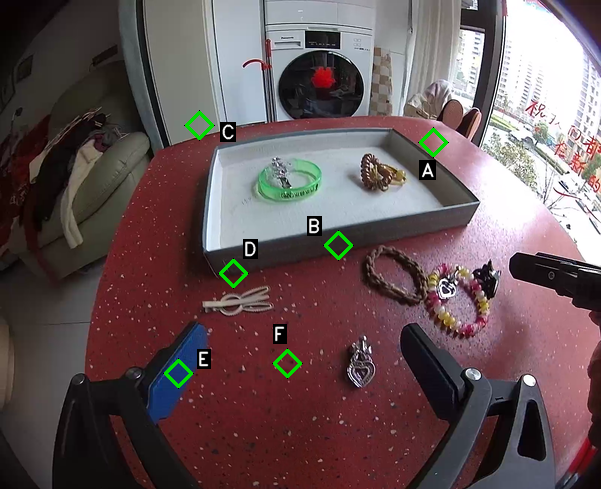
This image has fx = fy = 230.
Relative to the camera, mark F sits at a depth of 14.7 cm.
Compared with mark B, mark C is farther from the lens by 64.9 cm.
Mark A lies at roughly 39.5 cm from the camera.
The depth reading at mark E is 7.4 cm.
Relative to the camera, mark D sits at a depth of 19.1 cm.
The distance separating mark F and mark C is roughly 106.5 cm.
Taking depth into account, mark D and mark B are 9.3 cm apart.
